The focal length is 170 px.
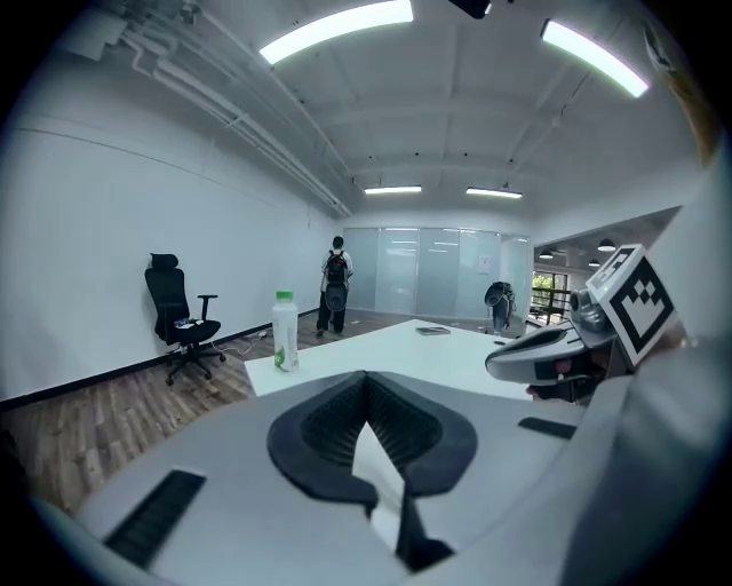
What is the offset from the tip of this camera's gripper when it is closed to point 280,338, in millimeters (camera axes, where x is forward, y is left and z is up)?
(253, 198, -57)

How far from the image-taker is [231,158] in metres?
1.638

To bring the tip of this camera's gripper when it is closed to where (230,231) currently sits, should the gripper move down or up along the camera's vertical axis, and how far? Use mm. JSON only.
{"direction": "up", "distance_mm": 831}

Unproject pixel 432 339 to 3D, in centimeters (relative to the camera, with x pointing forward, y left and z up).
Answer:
(67.4, -28.6, -20.7)

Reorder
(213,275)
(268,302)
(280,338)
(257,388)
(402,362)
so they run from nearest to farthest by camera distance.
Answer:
(257,388), (280,338), (402,362), (213,275), (268,302)

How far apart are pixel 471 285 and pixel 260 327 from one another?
477.5 cm

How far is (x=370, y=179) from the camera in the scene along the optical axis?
4070 millimetres

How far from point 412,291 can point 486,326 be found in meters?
2.041

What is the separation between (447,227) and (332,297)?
3553 millimetres

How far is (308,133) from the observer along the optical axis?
236.0 centimetres

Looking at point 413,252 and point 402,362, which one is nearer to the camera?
point 402,362

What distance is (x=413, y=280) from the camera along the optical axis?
4.462 metres

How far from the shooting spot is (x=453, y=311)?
419.8 cm

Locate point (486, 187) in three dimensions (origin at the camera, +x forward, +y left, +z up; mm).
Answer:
(3614, -3262, 2741)

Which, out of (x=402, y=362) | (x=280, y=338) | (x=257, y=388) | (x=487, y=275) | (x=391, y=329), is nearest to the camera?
(x=257, y=388)

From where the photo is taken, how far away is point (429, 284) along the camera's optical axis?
4.334 metres

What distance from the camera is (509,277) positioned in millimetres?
3727

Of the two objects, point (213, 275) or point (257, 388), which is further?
point (213, 275)

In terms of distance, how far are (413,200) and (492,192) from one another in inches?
80.00

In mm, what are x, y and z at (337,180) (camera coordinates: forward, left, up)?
(3656, 621, 2600)

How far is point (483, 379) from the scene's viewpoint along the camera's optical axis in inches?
14.48

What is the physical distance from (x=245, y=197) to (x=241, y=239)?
0.629 m

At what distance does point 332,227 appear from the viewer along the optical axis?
4620mm

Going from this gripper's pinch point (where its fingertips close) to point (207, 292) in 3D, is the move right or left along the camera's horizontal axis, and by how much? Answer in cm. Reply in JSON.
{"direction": "left", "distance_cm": 192.4}

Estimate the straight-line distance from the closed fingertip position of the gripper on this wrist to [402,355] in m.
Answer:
0.457

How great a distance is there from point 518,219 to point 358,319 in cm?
501.4

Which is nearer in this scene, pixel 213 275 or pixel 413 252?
pixel 213 275
